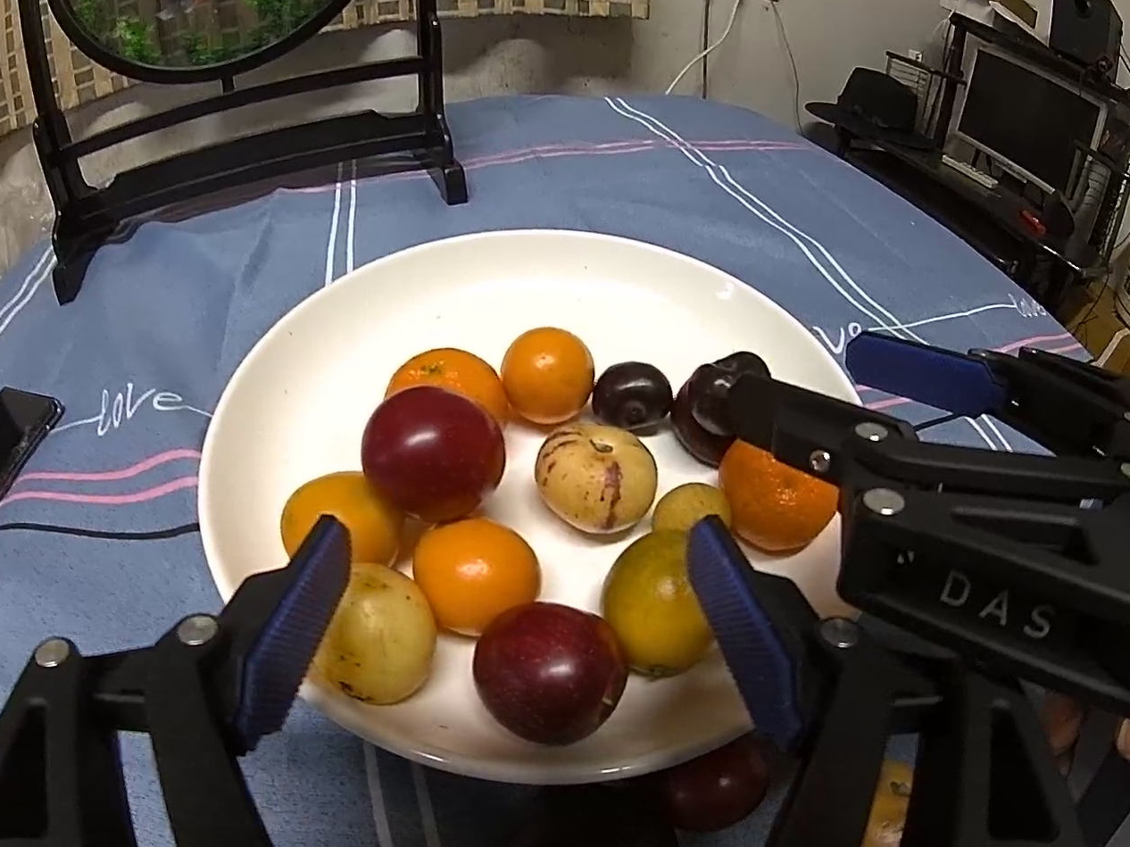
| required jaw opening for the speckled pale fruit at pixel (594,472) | 4 cm |
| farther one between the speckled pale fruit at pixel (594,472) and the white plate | the white plate |
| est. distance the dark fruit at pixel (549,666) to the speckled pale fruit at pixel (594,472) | 7 cm |
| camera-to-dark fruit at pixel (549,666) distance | 11 cm |
